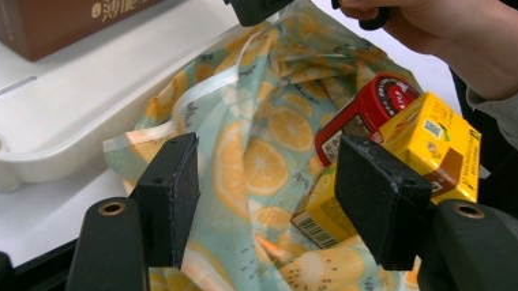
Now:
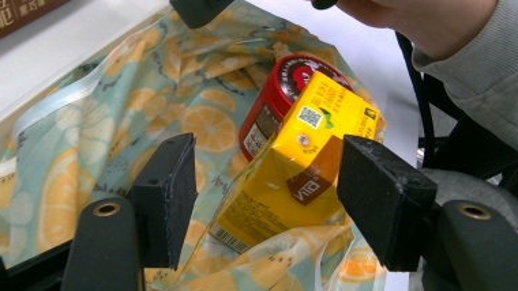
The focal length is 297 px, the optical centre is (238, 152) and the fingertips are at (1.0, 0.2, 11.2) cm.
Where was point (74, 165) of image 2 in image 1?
[239, 135]
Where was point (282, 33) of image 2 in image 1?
[364, 53]
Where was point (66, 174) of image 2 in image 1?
[235, 141]
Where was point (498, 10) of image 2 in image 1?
out of view
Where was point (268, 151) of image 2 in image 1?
[403, 151]
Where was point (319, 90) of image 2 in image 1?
[435, 107]
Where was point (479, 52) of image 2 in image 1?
out of view
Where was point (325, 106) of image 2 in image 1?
[441, 122]
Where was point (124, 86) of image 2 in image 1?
[259, 75]
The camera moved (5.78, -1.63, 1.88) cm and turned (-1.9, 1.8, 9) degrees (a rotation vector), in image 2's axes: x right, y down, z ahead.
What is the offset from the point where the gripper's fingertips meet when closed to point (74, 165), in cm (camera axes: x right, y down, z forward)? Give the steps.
Match in image 1: (239, 135)
Lens distortion: small
With the camera's turn undone = (239, 135) rotated by (1.9, -1.8, -9) degrees = (226, 126)
Disparity in x = 226 − 74 = 152 px
Pixels from centre = 226 − 238 = -12 px
Depth = (focal length × move right − pixels from centre × move ahead) ÷ disparity = (297 × 5.78 − (-12) × 1.88) ÷ 152 = (1716.66 − (-22.56)) ÷ 152 = 1739.22 ÷ 152 = 11.4 cm
Right of the camera = (x − centre x) × depth ÷ focal length = (74 − 238) × 11.4 ÷ 297 = -6.3 cm
Down from the camera = (y − centre y) × depth ÷ focal length = (165 − 152) × 11.4 ÷ 297 = 0.5 cm
From the fingertips = (right, down, depth) − fingertips = (-6.3, 0.5, 11.4) − (1.0, 0.2, 11.2) = (-7.3, 0.3, 0.2) cm
Would the fingertips close on that exact spot? no
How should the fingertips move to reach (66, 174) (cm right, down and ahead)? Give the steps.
Match in image 1: (235, 141)
Lens distortion: small
With the camera's turn undone = (235, 141) rotated by (1.9, -1.8, -9) degrees = (223, 132)
Disparity in x = 223 − 66 = 157 px
Pixels from centre = 223 − 238 = -15 px
Depth = (focal length × move right − pixels from centre × move ahead) ÷ disparity = (297 × 5.78 − (-15) × 1.88) ÷ 157 = (1716.66 − (-28.2)) ÷ 157 = 1744.86 ÷ 157 = 11.1 cm
Right of the camera = (x − centre x) × depth ÷ focal length = (66 − 238) × 11.1 ÷ 297 = -6.4 cm
Down from the camera = (y − centre y) × depth ÷ focal length = (174 − 152) × 11.1 ÷ 297 = 0.8 cm
From the fingertips = (right, down, depth) − fingertips = (-6.4, 0.8, 11.1) − (1.0, 0.2, 11.2) = (-7.4, 0.6, -0.1) cm
Would the fingertips close on that exact spot? no
